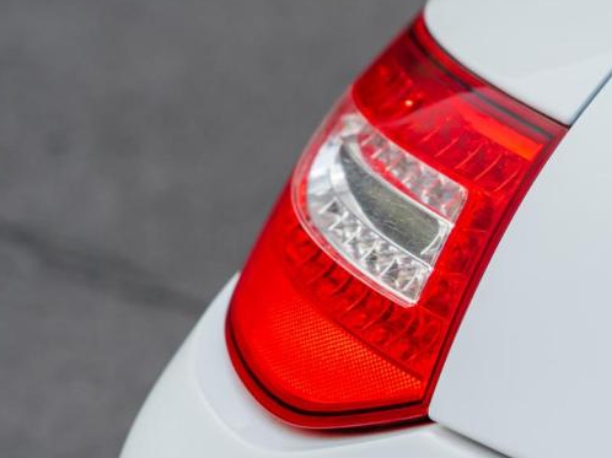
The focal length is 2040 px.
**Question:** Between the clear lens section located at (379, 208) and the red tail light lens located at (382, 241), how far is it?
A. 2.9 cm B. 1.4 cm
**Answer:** A. 2.9 cm

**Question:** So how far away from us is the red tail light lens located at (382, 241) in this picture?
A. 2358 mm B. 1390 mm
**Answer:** B. 1390 mm

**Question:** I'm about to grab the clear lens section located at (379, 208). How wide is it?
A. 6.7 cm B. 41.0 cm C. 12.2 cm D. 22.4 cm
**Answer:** C. 12.2 cm

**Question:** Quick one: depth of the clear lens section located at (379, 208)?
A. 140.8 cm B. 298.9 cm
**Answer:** A. 140.8 cm

